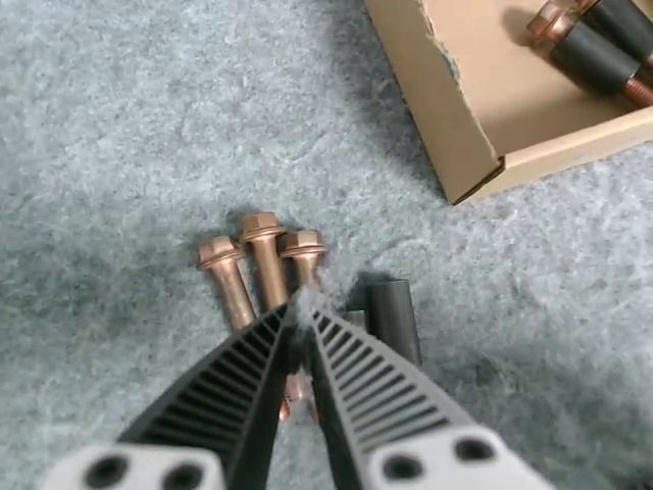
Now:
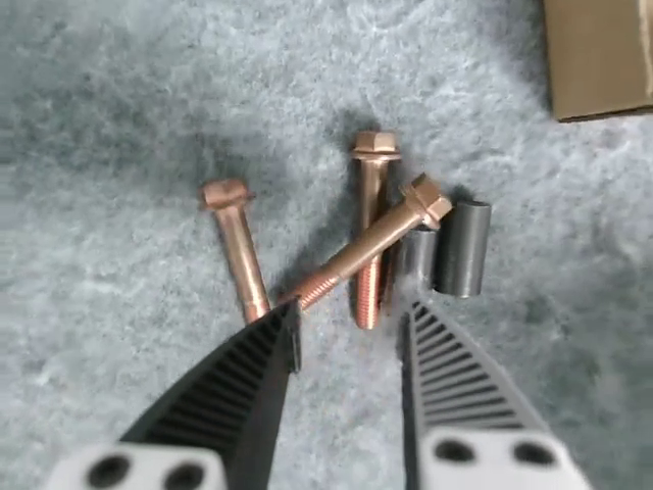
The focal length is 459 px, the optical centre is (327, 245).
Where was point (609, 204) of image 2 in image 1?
[519, 265]
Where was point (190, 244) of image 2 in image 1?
[147, 369]
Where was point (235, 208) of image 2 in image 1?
moved
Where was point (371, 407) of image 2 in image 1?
out of view
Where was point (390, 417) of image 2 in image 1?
out of view
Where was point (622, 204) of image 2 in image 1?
[530, 263]
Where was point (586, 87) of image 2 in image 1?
[457, 171]
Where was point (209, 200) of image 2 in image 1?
moved
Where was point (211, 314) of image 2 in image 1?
hidden
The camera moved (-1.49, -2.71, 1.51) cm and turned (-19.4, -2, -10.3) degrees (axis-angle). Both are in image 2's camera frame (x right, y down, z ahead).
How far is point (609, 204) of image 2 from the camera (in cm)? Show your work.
Same point in image 1: (519, 265)
Lens distortion: small
Corrected for the turn = (519, 265) rotated by (19.4, 2, 10.3) degrees = (552, 144)
Shift in y = 144 − 204 = -60 px
Pixels from centre = 144 − 245 = -101 px
Depth = (focal length × move down − pixels from centre × move ahead) ÷ shift = (459 × (-2.71) − (-101) × 1.51) ÷ (-60) = (-1243.89 − (-152.51)) ÷ (-60) = -1091.38 ÷ (-60) = 18.2 cm
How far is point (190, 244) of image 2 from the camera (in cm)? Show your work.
Same point in image 1: (147, 369)
Lens distortion: small
Corrected for the turn = (147, 369) rotated by (19.4, 2, 10.3) degrees = (164, 179)
Shift in y = 179 − 244 = -65 px
Pixels from centre = 179 − 245 = -66 px
Depth = (focal length × move down − pixels from centre × move ahead) ÷ shift = (459 × (-2.71) − (-66) × 1.51) ÷ (-65) = (-1243.89 − (-99.66)) ÷ (-65) = -1144.23 ÷ (-65) = 17.6 cm
